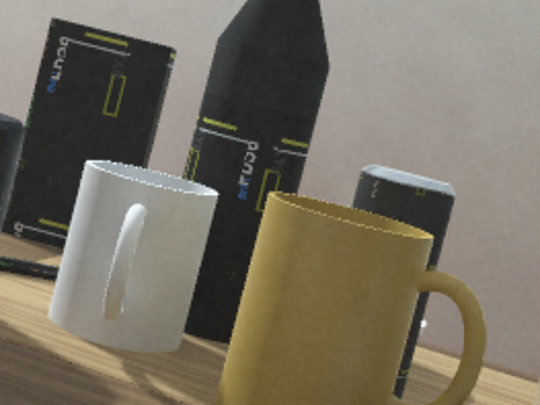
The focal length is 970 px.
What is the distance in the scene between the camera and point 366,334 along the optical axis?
0.454 metres

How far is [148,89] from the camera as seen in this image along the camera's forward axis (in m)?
0.760

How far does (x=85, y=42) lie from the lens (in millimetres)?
756

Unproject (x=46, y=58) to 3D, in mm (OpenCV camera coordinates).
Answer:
(-179, -115, 758)

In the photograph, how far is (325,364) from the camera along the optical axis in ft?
1.481

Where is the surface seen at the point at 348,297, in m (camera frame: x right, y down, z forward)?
(0.035, 0.042, 0.448)

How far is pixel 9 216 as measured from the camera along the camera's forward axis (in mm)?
770

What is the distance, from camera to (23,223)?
0.771m

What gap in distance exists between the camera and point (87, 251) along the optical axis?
544 millimetres

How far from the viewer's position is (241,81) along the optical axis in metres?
0.602

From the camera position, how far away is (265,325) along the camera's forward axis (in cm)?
46.1
